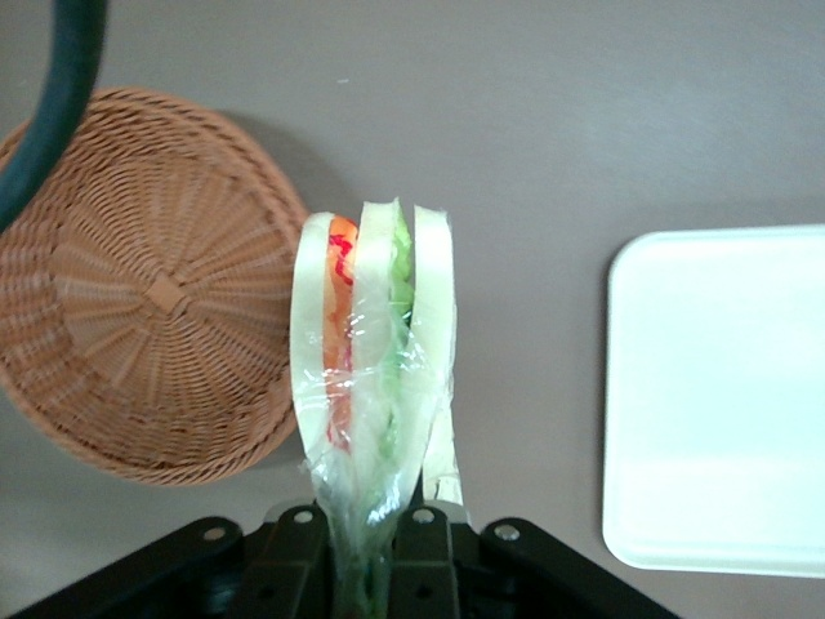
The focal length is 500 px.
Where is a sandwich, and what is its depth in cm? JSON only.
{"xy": [373, 348], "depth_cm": 13.4}
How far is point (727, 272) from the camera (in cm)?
34.9
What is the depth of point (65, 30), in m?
0.117
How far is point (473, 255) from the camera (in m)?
0.375
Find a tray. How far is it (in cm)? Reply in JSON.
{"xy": [723, 400], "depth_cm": 36.7}
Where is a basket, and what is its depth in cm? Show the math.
Position in the image: (142, 292)
Edges: (138, 480), (161, 94)
Apparent span = √((161 - 138)² + (480 - 94)²) = 387 px
True span ≈ 28.8 cm
Depth = focal length × true span / apparent span = 500 × 28.8 / 387 = 37.2 cm
